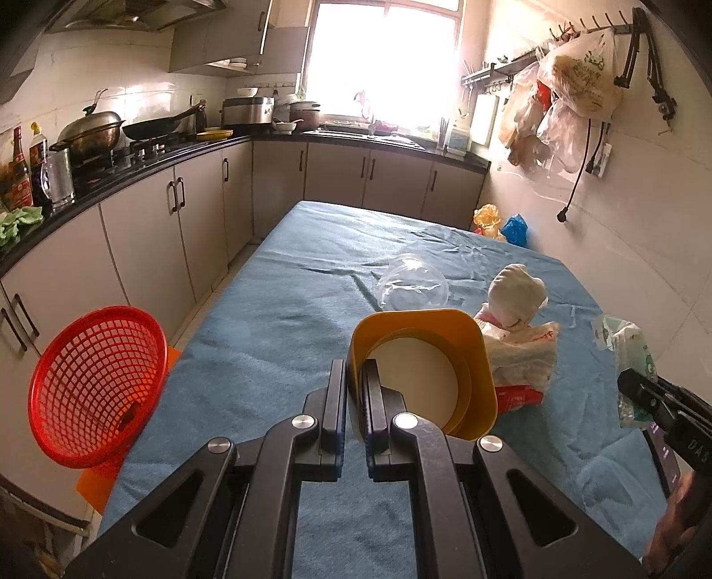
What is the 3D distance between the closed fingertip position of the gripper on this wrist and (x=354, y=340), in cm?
2.1

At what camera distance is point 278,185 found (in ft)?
5.147

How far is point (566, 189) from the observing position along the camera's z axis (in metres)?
0.689

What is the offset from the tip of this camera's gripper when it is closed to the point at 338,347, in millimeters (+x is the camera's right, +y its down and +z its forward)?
(-15, 16, 135)

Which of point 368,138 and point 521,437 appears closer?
point 521,437

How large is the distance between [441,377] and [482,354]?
0.076ft

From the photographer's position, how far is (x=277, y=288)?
0.323m

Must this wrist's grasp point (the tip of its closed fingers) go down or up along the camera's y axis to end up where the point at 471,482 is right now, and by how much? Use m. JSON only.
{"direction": "down", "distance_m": 0.018}

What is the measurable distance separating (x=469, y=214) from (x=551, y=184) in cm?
78.2

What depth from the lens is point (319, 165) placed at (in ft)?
4.859

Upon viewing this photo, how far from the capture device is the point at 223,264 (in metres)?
1.440

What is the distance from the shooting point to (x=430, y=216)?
159.4 centimetres

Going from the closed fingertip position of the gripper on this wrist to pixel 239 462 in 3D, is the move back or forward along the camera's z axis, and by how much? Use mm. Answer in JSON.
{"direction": "back", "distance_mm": 68}

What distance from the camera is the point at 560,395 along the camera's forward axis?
0.242 meters

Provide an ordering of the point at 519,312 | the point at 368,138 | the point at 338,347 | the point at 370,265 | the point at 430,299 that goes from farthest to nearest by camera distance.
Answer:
the point at 368,138, the point at 370,265, the point at 430,299, the point at 338,347, the point at 519,312

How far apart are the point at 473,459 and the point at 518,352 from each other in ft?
0.532

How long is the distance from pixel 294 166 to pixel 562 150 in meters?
1.404

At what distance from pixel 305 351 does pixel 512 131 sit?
1.250 meters

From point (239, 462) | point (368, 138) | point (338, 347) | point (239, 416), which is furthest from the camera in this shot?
point (368, 138)

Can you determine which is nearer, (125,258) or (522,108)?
(125,258)

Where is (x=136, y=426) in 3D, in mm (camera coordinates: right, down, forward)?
(-172, 102, 146)

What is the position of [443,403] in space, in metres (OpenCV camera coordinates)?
(0.044, 0.052, 0.121)

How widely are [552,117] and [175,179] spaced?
137.4 centimetres

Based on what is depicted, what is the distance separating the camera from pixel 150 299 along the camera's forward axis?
0.834 metres

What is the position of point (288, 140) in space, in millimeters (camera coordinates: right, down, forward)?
(-394, -925, 1410)

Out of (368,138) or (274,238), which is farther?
(368,138)

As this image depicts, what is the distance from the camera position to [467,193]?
1.478m
